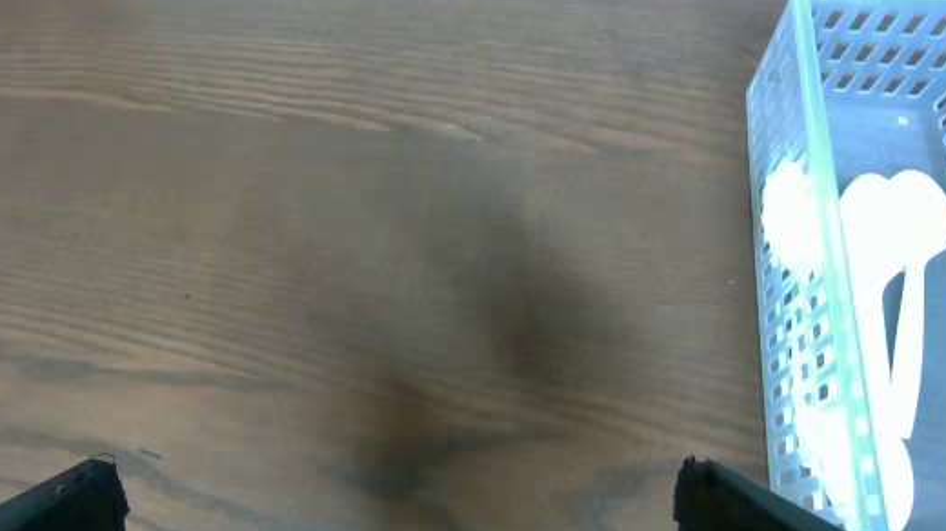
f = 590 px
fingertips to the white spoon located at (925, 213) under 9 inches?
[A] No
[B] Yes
[A] No
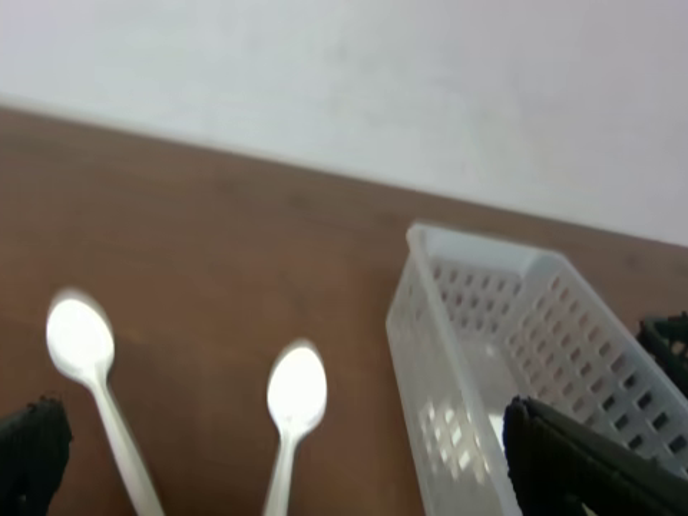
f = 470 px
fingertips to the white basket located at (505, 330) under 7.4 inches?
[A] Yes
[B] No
[B] No
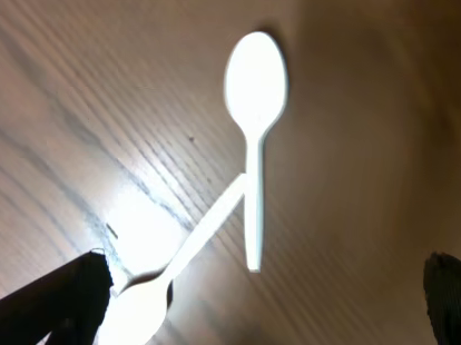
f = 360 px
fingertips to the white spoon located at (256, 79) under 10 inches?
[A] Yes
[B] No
[A] Yes
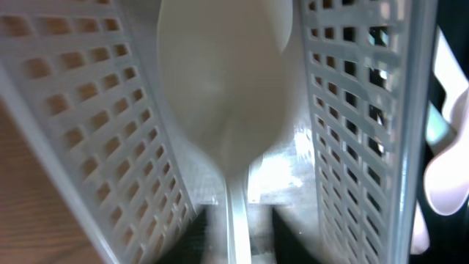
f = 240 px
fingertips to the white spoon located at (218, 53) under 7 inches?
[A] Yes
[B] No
[A] Yes
